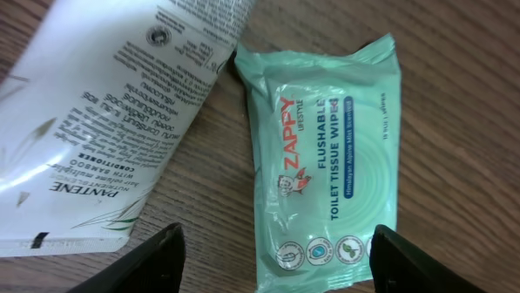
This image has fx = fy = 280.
Relative to the gripper's current aim, how far over and up or down is the pale green printed packet? Answer: Right: 0.8 inches / up: 1.3 inches.
How far forward must the end effector still travel before its fingertips draw level with the pale green printed packet? Answer: Around 1.9 inches.
